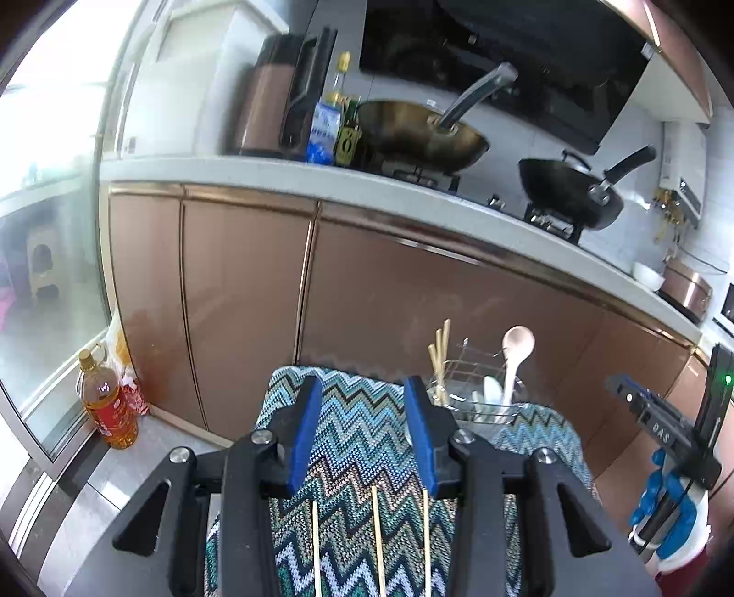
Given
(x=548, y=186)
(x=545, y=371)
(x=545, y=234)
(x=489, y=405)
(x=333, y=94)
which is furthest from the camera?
(x=333, y=94)

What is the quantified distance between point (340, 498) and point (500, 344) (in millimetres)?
361

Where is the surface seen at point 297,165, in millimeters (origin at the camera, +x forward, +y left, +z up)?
(357, 95, 205)

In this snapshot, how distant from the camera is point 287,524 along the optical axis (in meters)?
0.243

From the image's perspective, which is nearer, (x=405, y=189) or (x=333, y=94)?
(x=405, y=189)

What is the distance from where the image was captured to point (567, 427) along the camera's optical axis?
435 mm

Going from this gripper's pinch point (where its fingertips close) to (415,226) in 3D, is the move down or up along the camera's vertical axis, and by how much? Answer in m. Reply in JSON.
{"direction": "up", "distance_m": 0.152}

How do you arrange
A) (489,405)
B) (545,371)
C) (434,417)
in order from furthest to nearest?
1. (545,371)
2. (489,405)
3. (434,417)

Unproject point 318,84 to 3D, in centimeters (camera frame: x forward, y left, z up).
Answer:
(32.8, 6.9, 34.7)

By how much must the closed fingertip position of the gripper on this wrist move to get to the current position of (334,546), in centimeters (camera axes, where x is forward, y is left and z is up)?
(10.0, 3.2, -22.9)

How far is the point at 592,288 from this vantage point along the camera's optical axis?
0.384 metres

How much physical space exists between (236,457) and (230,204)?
1.413ft

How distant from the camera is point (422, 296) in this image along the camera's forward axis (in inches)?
17.04

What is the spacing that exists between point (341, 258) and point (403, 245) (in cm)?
9.4

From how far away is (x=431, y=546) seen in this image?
24.2 centimetres

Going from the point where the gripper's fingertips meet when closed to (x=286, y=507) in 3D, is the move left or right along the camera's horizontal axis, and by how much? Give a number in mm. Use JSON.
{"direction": "left", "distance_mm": 90}

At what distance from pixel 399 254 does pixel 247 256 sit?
9.69 inches

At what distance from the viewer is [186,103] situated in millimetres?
315

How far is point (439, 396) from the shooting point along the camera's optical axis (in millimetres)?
350

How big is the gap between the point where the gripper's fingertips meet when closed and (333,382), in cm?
36.2

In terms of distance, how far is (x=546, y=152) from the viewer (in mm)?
739

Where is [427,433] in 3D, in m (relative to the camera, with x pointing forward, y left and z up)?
(0.082, -0.020, -0.039)

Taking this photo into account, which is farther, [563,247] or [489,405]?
[563,247]

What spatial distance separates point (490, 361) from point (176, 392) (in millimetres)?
774

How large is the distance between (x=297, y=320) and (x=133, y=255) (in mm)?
414

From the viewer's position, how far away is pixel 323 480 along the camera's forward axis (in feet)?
1.012
